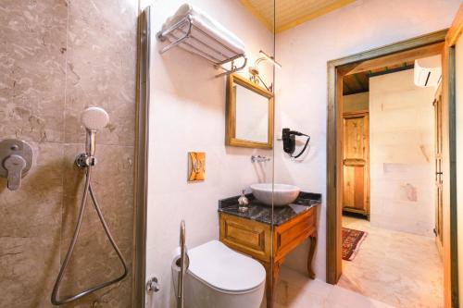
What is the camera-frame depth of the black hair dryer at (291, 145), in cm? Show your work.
Opposite edges: (295, 130), (295, 158)
Actual span parallel to the image plane ≈ 28.8 cm
Apparent span = 158 - 130 = 28 px
Focal length ≈ 190 px
Distance = focal length * actual span / apparent span = 190 * 28.8 / 28 = 195.4 cm
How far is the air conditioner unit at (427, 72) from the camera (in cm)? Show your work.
Opposite edges: (427, 57), (427, 87)
Actual span parallel to the image plane ≈ 32.4 cm
Apparent span = 87 - 57 = 30 px
Distance = focal length * actual span / apparent span = 190 * 32.4 / 30 = 205.2 cm
